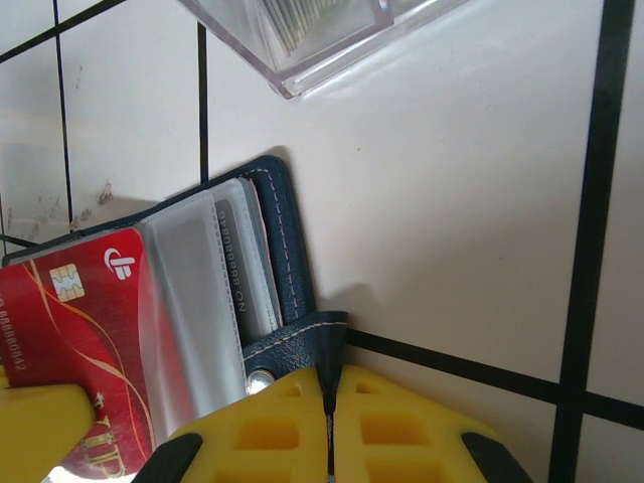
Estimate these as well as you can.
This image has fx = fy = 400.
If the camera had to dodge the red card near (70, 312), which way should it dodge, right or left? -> Right.
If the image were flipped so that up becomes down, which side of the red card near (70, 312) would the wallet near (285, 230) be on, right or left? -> Right.
